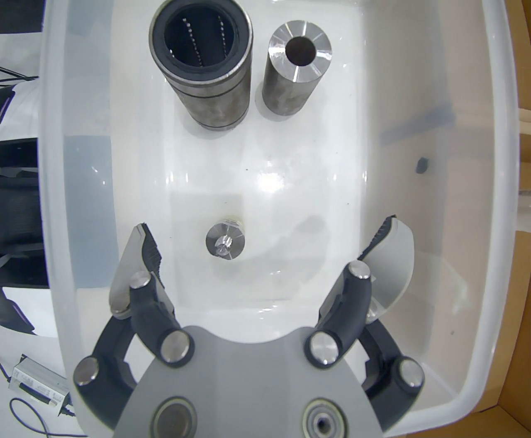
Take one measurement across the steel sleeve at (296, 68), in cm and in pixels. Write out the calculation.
True span ≈ 3.6 cm
Edges: (266, 64), (325, 72)
Span in pixels = √((325 − 266)² + (72 − 64)²) = 60 px
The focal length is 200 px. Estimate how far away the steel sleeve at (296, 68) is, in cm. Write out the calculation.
Distance = focal length × true span ÷ span in pixels = 200 × 3.6 ÷ 60 = 12.0 cm
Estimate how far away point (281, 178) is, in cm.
17.1
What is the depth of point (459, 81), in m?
0.090
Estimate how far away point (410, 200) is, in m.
0.128
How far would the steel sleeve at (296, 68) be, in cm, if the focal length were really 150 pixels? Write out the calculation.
Distance = focal length × true span ÷ span in pixels = 150 × 3.6 ÷ 60 = 9.0 cm
